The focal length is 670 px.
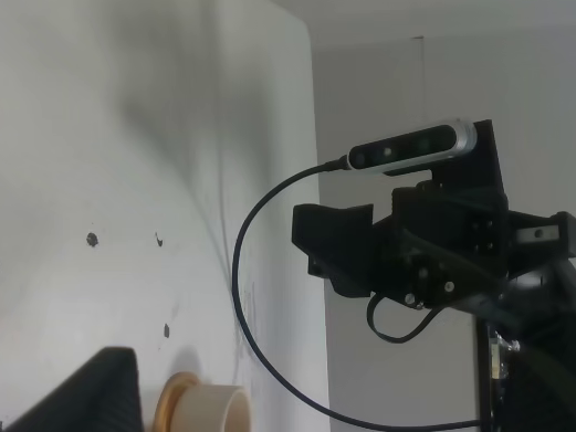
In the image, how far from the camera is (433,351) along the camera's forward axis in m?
0.849

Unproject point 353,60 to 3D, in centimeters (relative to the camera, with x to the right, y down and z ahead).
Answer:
(8.3, -19.8, 85.0)

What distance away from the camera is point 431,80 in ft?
2.747

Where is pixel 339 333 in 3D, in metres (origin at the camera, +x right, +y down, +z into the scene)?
(0.067, 0.151, 0.873)

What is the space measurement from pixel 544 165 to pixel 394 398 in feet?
1.149

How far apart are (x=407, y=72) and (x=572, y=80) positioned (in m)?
0.195

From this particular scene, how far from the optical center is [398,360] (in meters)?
0.862

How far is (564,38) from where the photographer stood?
0.794m

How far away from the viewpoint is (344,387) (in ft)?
2.907

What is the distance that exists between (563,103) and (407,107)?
18.5 cm

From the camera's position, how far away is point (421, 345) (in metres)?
0.852

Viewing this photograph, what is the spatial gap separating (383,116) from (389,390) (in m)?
0.352

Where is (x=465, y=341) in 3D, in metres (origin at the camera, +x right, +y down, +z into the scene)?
(0.220, 0.156, 0.837)

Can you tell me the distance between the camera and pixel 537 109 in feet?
2.676

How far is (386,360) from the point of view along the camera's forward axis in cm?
86.6

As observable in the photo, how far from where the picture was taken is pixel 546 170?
0.826m
